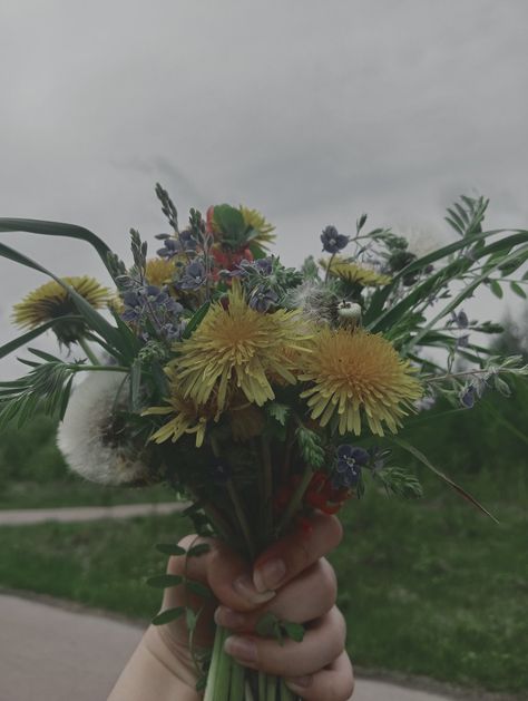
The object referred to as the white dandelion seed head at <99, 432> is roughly 0.04 meters long.
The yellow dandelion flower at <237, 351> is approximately 0.05 meters in width.
